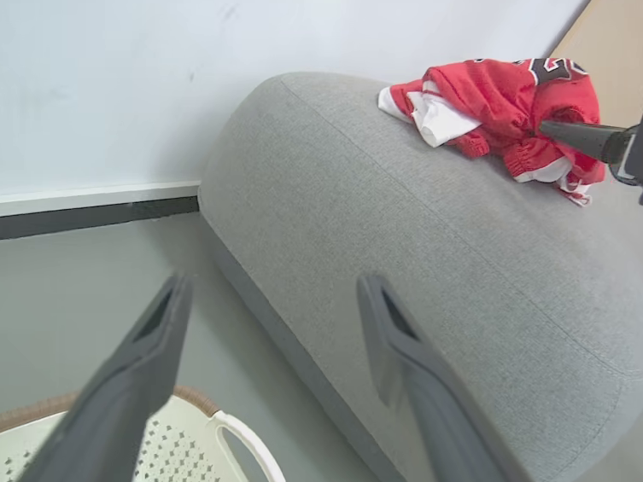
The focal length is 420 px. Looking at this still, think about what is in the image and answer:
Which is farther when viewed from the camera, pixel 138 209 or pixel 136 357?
pixel 138 209

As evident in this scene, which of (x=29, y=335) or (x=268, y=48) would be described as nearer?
(x=29, y=335)

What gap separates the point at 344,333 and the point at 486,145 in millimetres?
264

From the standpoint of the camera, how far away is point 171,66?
54.5 centimetres

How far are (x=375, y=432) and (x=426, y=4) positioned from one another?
0.763 meters

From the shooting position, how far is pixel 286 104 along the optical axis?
0.511 m

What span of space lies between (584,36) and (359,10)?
0.763 m

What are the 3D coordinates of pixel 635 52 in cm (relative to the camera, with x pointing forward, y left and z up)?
(110.9, -76.4, 46.0)

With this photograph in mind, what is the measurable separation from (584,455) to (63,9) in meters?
0.656

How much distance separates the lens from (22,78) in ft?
1.381

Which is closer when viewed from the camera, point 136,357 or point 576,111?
point 136,357

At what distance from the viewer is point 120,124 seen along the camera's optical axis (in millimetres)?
541

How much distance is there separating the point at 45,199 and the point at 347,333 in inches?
17.02

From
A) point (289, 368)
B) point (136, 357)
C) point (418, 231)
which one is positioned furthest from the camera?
point (289, 368)

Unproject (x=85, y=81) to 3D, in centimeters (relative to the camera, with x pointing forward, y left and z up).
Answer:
(47.5, 28.0, 19.2)

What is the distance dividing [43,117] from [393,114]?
41.5 cm

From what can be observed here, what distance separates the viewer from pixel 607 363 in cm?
36.4

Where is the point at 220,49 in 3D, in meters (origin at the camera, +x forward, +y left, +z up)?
(0.584, 0.141, 0.268)

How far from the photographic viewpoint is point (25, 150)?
46.8 cm

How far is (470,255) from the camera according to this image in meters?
0.405

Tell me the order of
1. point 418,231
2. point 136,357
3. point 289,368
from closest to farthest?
point 136,357 < point 418,231 < point 289,368

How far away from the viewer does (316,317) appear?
1.557 ft

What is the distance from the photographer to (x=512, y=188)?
19.25 inches
